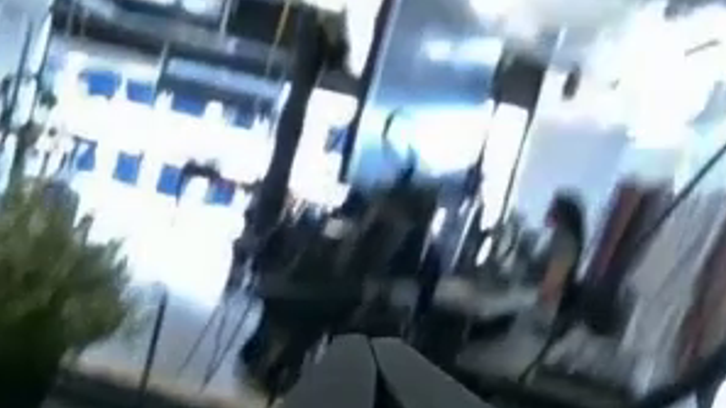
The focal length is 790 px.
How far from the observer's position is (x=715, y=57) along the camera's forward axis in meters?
4.018

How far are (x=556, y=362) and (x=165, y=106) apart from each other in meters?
3.611

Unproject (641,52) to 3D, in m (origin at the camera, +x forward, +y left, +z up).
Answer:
(4.070, -1.356, 0.740)

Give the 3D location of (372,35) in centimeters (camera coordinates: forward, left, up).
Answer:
(129.2, -1.2, 26.9)

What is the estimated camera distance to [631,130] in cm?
408.5

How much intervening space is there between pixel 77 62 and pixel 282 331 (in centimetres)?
429.7

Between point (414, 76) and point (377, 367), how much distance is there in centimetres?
132.6

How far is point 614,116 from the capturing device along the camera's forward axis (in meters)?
4.090

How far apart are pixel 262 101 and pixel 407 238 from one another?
3834mm

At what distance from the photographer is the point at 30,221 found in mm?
571

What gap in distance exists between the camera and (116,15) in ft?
14.828

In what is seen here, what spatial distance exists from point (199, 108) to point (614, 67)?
219.4 cm

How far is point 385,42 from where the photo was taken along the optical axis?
50.97 inches

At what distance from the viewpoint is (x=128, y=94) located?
14.676ft

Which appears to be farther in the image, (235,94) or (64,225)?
(235,94)

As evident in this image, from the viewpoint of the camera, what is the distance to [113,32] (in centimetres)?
451.1

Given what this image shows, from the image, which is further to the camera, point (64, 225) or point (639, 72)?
point (639, 72)

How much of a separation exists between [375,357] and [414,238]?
0.603 meters

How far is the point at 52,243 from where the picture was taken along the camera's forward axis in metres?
0.572

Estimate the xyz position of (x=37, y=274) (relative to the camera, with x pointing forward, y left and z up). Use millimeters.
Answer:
(559, 239, -52)
